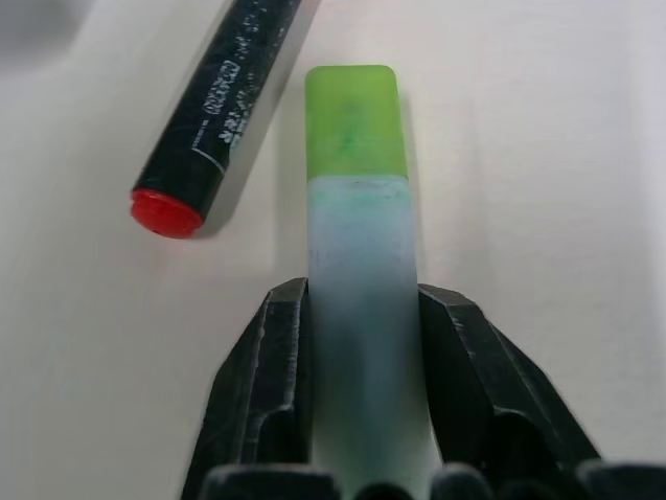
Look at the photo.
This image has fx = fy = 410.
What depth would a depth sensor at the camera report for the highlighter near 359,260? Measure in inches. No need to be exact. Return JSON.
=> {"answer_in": 3}
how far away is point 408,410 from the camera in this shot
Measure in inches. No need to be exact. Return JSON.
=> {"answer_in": 3}
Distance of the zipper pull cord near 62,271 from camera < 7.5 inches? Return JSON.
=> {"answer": null}
